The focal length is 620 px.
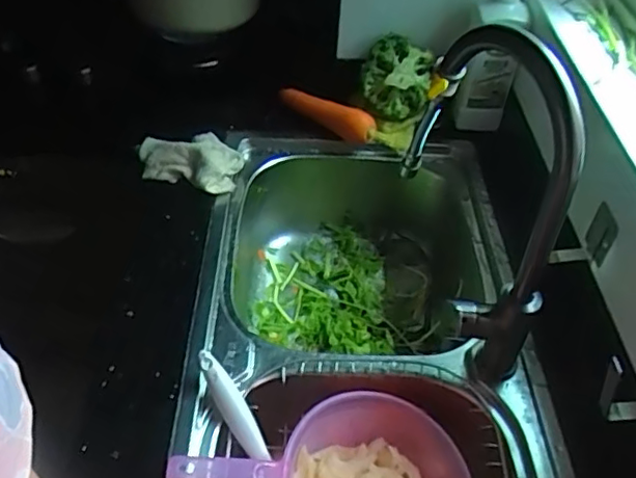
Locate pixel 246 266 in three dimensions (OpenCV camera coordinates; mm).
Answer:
(-125, 48, 1076)

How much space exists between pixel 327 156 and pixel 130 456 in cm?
60.2

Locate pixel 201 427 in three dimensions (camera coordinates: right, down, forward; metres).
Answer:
(-0.130, 0.210, 0.688)

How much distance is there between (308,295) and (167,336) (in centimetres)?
34.5

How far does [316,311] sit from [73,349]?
397 mm

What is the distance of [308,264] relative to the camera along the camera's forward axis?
3.574ft

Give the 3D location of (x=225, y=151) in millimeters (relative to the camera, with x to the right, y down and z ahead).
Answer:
(-147, -140, 983)

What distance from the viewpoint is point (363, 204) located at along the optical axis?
3.628 ft

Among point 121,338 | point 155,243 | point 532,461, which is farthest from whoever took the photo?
point 155,243

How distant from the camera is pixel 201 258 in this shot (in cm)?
82.6

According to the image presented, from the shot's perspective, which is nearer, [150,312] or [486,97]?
[150,312]

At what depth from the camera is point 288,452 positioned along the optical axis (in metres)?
0.637

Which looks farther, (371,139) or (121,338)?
(371,139)

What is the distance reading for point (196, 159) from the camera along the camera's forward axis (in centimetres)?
94.5

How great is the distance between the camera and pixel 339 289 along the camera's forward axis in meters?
1.041

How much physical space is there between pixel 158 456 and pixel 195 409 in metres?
0.068

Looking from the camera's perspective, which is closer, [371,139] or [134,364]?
[134,364]

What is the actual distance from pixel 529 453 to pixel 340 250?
0.527 meters

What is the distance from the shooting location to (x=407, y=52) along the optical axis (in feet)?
3.361

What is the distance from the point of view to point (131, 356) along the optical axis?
2.346ft

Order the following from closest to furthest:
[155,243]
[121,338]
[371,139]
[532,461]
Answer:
[532,461] → [121,338] → [155,243] → [371,139]

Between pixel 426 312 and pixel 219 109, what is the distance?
0.548 meters

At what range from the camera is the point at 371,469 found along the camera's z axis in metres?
0.706
